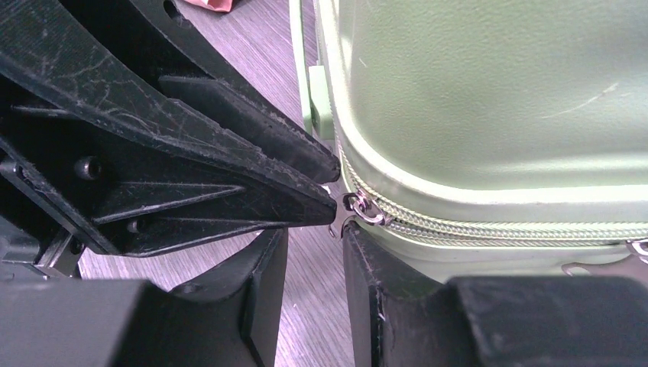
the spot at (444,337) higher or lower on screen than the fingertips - lower
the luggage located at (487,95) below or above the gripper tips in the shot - above
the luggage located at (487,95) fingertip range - 9.5 cm
